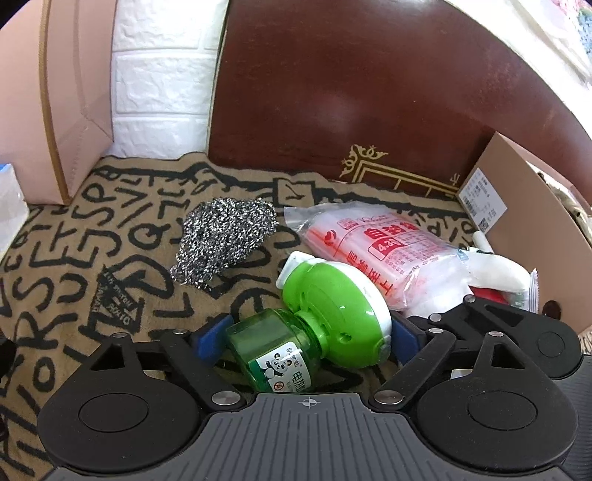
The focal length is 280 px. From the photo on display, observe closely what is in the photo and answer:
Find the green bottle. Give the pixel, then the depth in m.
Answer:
(307, 318), 0.129 m

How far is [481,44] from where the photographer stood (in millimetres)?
202

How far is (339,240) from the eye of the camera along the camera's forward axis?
192 millimetres

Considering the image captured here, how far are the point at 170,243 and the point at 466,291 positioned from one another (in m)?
0.22

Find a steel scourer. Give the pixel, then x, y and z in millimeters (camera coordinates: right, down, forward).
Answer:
[225,237], at (-47, -8, 154)

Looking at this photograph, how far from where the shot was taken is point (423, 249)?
0.569 ft

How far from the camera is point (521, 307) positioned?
0.18 metres

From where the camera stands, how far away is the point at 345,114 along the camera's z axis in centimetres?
26.9

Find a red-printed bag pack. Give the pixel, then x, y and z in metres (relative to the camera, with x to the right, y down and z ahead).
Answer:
(384,255), at (0.049, 0.003, 0.168)

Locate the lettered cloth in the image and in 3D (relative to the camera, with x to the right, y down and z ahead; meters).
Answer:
(73, 259), at (-0.169, 0.006, 0.148)

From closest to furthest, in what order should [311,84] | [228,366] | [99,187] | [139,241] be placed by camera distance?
[228,366]
[139,241]
[99,187]
[311,84]

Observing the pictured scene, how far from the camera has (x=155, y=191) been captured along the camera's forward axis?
21.9 cm

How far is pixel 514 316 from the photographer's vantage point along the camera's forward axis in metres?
0.12

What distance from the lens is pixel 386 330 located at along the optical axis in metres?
0.12

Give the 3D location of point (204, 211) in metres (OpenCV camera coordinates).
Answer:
(-0.060, -0.024, 0.154)

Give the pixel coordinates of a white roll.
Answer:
[499, 274]

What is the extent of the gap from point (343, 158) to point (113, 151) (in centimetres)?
28.3

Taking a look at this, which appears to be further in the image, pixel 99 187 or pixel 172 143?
pixel 172 143

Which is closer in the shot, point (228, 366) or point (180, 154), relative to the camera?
point (228, 366)

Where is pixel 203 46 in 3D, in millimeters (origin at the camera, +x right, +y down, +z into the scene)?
(-102, -203, 204)

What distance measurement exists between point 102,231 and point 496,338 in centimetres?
25.2

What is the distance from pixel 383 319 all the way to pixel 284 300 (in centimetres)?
6.1

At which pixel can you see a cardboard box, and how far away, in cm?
(525, 237), 23.9 cm
